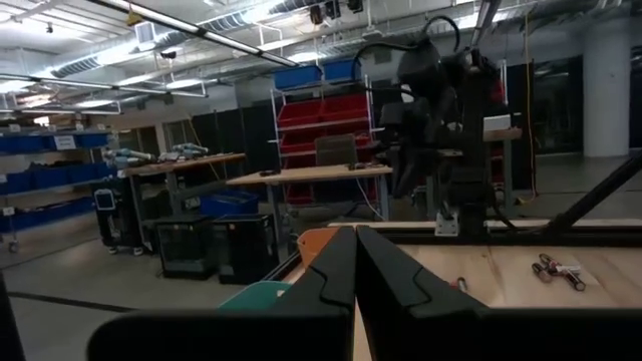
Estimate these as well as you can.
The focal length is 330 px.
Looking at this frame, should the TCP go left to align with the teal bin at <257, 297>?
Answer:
Yes.
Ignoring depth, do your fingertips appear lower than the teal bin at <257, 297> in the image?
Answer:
No.
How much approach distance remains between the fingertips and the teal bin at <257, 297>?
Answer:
Roughly 0.306 metres ahead of the tips.
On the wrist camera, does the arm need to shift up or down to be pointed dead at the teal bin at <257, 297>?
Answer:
The answer is down.
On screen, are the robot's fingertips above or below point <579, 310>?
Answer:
The robot's fingertips appear above point <579, 310> in the frame.
